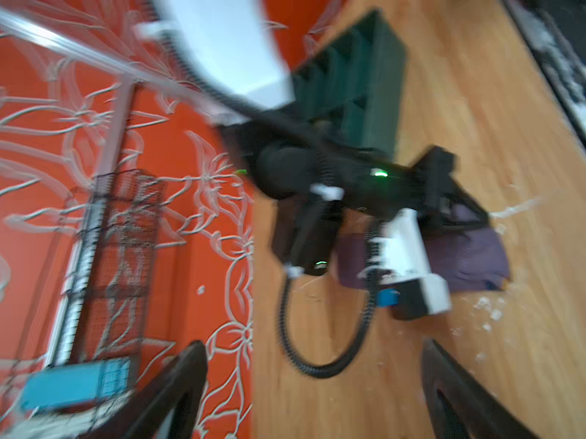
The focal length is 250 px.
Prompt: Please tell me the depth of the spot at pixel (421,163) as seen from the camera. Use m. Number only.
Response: 0.231

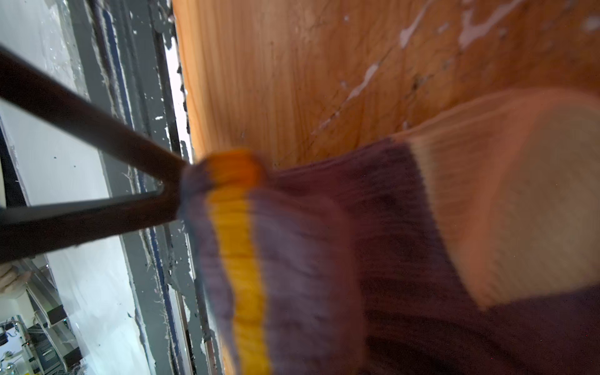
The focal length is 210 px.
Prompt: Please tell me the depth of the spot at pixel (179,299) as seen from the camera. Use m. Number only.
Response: 0.171

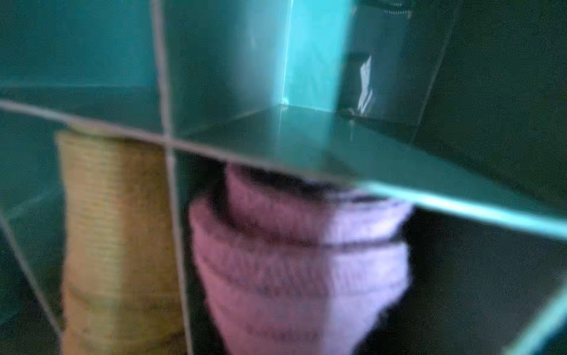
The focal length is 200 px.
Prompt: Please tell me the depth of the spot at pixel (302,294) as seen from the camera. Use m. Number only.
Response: 0.044

